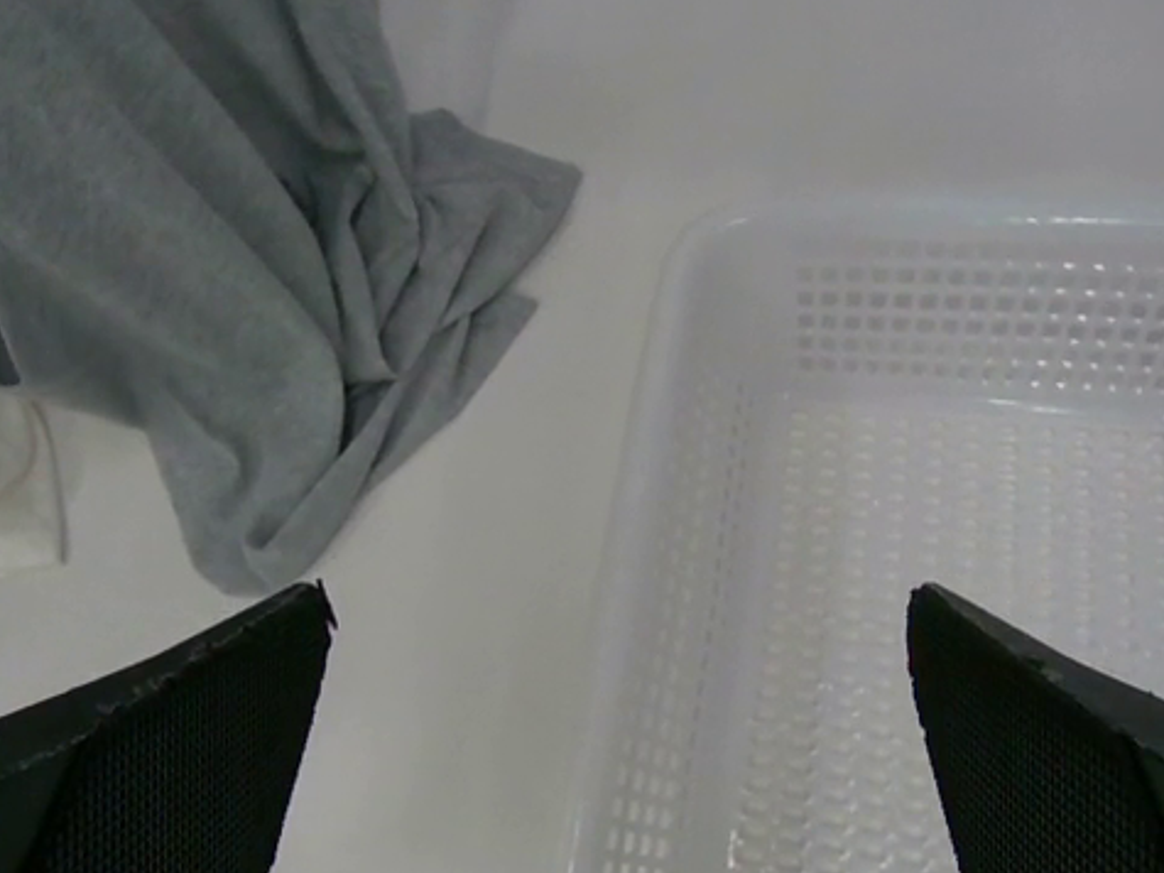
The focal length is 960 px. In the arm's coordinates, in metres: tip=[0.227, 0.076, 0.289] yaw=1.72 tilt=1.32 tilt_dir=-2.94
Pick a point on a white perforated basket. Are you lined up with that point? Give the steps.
White perforated basket: pixel (1128, 430)
Spot straight below the gripper: (743, 800)
Gap right in the image ≈ 0.182 m
Gap up in the image ≈ 0.154 m
Image right, in the arm's axes = (cos(yaw), sin(yaw)) = (cos(1.72), sin(1.72)) = (-0.149, 0.989)
Image up, in the arm's axes = (-sin(yaw), cos(yaw)) = (-0.989, -0.149)
Move = gap right × image right + gap up × image up = 0.182 × (-0.149, 0.989) + 0.154 × (-0.989, -0.149) = (-0.179, 0.157) m
Target = tip + move = (0.227, 0.076) + (-0.179, 0.157) = (0.048, 0.233) m
Distance to move = √((-0.179)² + 0.157²) = 0.238 m
Lined up (within 0.02 m)? 0.238 ≥ 0.02, so no
